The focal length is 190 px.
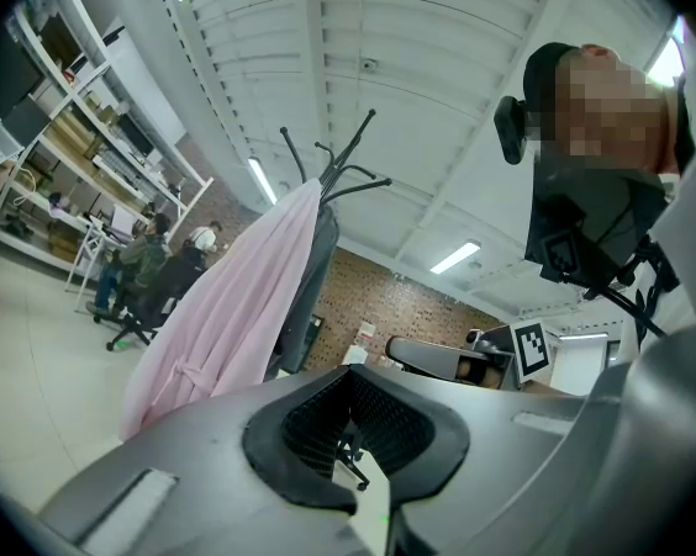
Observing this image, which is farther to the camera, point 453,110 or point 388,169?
point 388,169

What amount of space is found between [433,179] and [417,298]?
222.2 cm

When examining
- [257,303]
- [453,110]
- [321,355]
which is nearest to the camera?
[257,303]

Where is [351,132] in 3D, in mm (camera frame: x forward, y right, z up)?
(1663, 40, 1553)

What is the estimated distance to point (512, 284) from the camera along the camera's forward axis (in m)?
2.62

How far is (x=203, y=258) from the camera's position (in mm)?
1301

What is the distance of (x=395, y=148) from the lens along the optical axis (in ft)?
5.40

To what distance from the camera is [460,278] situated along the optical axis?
346.2 cm

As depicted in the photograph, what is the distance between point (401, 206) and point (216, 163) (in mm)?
3296

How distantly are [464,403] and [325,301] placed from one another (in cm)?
331.9

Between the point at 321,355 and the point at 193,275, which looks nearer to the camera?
the point at 193,275

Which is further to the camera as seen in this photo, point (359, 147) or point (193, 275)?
point (359, 147)

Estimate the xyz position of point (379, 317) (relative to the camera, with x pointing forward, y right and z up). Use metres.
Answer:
(3.293, 0.562, -0.710)

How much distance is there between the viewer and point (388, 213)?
9.007 ft

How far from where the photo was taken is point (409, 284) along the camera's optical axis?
11.445 ft

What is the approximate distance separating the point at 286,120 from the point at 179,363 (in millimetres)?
2575

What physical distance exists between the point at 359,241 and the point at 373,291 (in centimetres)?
104.9

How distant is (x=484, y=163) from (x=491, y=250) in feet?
4.83

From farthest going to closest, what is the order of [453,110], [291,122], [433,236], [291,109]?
1. [433,236]
2. [291,122]
3. [291,109]
4. [453,110]

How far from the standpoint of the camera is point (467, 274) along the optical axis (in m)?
3.24

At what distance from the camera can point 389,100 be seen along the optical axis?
1.19m

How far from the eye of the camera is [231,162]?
2.71 meters

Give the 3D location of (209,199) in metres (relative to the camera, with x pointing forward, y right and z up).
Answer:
(3.770, -3.485, 1.947)
